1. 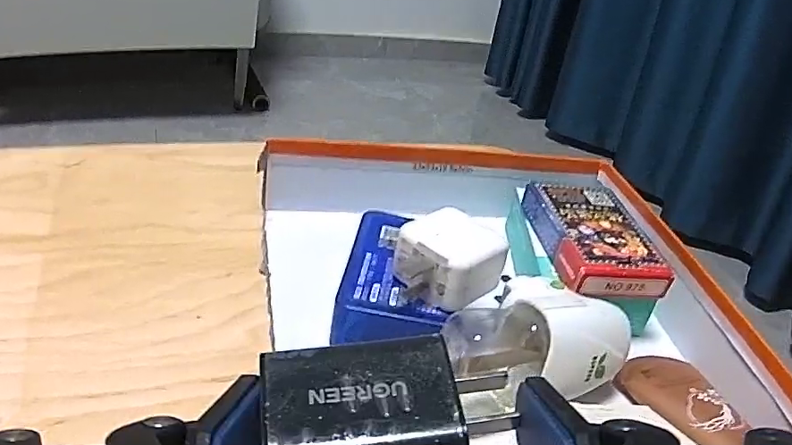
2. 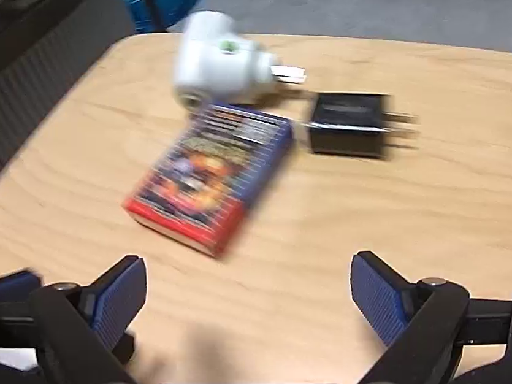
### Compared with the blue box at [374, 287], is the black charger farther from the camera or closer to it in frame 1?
closer

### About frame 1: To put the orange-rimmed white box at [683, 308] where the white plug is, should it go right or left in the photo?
left

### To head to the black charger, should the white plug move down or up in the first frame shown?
down

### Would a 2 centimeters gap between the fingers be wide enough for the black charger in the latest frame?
no

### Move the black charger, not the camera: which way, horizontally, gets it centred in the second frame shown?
left

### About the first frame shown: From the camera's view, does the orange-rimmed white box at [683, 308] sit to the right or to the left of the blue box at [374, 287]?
right

